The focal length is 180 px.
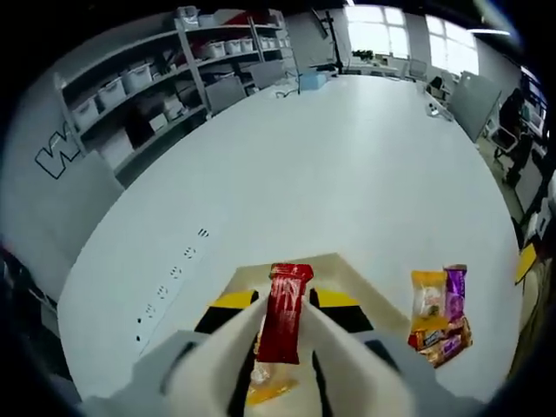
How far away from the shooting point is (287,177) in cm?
33.8

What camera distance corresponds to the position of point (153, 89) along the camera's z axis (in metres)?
1.367

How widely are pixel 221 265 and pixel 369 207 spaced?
0.230 m

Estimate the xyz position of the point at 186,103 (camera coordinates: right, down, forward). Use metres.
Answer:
(-1.222, -1.350, 1.836)

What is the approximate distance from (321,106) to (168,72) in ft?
6.923

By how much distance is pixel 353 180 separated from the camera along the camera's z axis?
296 millimetres

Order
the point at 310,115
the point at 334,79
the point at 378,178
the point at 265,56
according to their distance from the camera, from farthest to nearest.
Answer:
1. the point at 265,56
2. the point at 334,79
3. the point at 310,115
4. the point at 378,178

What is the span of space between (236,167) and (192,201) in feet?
0.415

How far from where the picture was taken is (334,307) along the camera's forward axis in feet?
0.262

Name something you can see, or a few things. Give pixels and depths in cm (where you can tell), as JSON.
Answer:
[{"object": "yellow packet", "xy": [268, 388]}, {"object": "cream container", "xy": [354, 282], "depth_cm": 16.6}, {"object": "red snack packet", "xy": [283, 323], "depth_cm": 10.8}]

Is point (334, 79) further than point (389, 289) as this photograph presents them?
Yes

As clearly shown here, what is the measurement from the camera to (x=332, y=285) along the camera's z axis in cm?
18.2

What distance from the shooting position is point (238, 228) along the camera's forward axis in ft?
0.913

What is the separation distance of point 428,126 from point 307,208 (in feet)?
1.650

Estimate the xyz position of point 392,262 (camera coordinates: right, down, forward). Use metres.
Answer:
(0.134, 0.065, 0.187)

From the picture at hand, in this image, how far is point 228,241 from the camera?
10.44 inches

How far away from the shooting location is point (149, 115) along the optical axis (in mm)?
1497

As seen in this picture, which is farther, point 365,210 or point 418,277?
point 365,210
